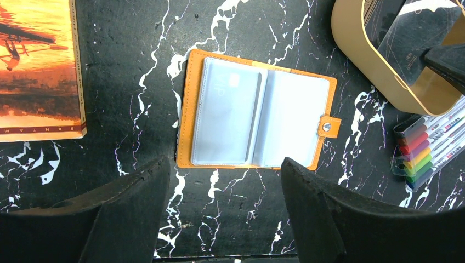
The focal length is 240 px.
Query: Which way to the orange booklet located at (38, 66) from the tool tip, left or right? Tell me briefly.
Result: Left.
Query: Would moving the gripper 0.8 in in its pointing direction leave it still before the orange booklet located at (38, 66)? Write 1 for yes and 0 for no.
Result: 1
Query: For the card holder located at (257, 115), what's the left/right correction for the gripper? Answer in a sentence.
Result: It comes to 1.2 in right.
